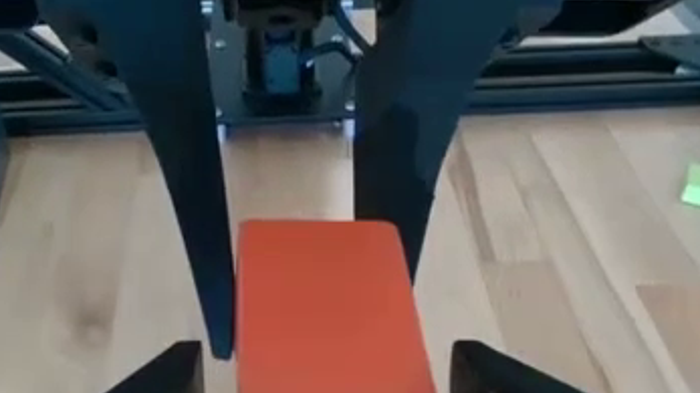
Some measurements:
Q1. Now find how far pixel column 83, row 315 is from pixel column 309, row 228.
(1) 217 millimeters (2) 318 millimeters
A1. 2

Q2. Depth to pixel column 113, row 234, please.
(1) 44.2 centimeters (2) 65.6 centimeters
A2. 1

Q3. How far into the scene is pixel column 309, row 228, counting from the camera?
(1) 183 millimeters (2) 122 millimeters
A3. 2

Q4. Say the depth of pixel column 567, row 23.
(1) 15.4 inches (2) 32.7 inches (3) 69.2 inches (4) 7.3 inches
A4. 4

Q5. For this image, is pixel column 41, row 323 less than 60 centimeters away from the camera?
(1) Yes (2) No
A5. 1

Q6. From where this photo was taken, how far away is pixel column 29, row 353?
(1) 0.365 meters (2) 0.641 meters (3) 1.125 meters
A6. 1

